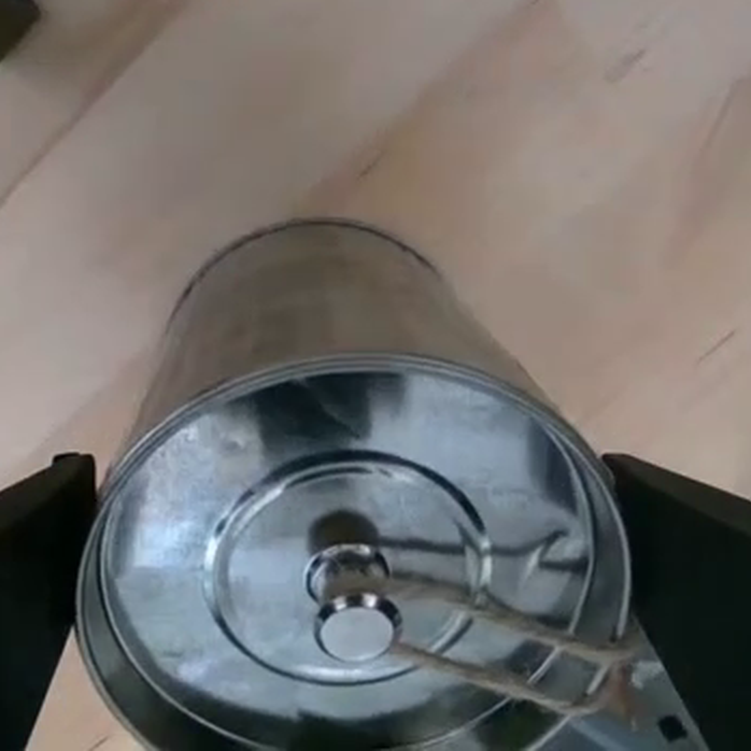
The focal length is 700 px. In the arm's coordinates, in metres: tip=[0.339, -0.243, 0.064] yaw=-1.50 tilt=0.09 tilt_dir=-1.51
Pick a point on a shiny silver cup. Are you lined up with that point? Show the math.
Shiny silver cup: at (349, 558)
Spot straight below the gripper: (356, 491)
Offset right in the picture: about -0.004 m
Offset up in the picture: about -0.001 m
Picture right, in the arm's axes = (cos(yaw), sin(yaw)) = (cos(-1.50), sin(-1.50)) = (0.071, -0.997)
Picture up, in the arm's axes = (-sin(yaw), cos(yaw)) = (0.997, 0.071)
Move = offset right * picture right + offset up * picture up = -0.004 * (0.071, -0.997) + (-0.001) * (0.997, 0.071) = (-0.001, 0.004) m
New position = tip + move = (0.339, -0.243) + (-0.001, 0.004) = (0.338, -0.239) m
Distance to move = sqrt((-0.001)^2 + 0.004^2) = 0.004 m
Lined up (within 0.02 m)? 0.004 < 0.02, so yes
